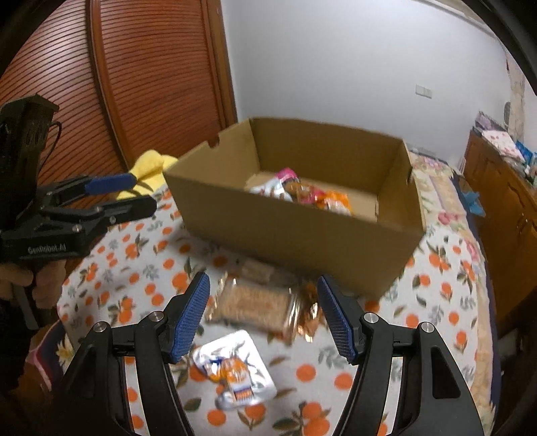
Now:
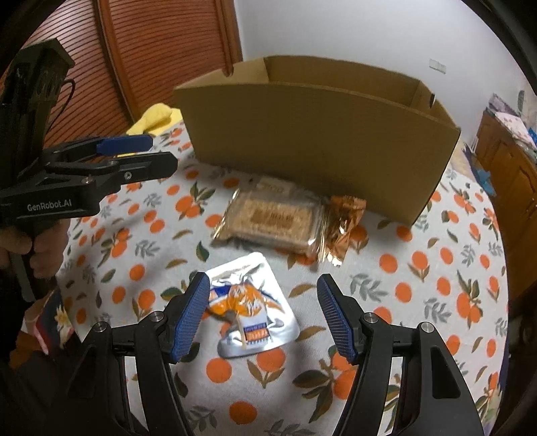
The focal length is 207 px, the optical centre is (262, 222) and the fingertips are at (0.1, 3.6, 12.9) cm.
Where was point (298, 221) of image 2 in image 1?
[276, 306]
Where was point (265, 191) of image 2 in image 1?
[249, 277]
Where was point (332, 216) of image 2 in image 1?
[305, 301]
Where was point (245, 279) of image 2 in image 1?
[234, 354]
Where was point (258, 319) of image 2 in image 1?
[244, 384]
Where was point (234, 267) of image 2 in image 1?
[224, 344]
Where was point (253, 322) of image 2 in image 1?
[240, 387]
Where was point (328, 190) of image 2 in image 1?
[304, 272]
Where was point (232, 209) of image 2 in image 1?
[221, 295]
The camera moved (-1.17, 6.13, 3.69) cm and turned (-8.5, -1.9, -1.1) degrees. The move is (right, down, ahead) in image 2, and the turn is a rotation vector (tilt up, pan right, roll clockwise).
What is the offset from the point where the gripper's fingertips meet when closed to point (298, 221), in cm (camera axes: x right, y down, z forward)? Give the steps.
Same point in image 1: (276, 306)
Lens distortion: too large to triangulate
Depth ≈ 18.3 cm
Right of the camera = (x - centre x) * depth / focal length = (298 - 262) * 18.3 / 207 = 3.2 cm
Down from the camera = (y - centre y) * depth / focal length = (221 - 222) * 18.3 / 207 = -0.1 cm
Offset = (right, down, depth) - fingertips = (3.2, -0.1, 18.3) - (0.1, 3.6, 12.9) = (3.1, -3.7, 5.4) cm
Between the fingers? no
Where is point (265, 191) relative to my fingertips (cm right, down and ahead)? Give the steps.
Same point in image 1: (249, 277)
Lens distortion: small
With the camera's turn undone = (249, 277) rotated by (8.5, 1.9, 1.1) degrees = (255, 245)
Disparity in y = 245 - 191 = 54 px
Pixels from centre = 245 - 222 = 23 px
Depth = (focal length * move down - pixels from centre * move ahead) / disparity = (207 * 6.13 - 23 * 3.69) / 54 = (1268.91 - 84.87) / 54 = 1184.04 / 54 = 21.9 cm
Right of the camera = (x - centre x) * depth / focal length = (265 - 262) * 21.9 / 207 = 0.3 cm
Down from the camera = (y - centre y) * depth / focal length = (191 - 222) * 21.9 / 207 = -3.3 cm
Offset = (right, down, depth) - fingertips = (0.3, -3.3, 21.9) - (0.1, 3.6, 12.9) = (0.2, -6.9, 9.0) cm
Between the fingers? no
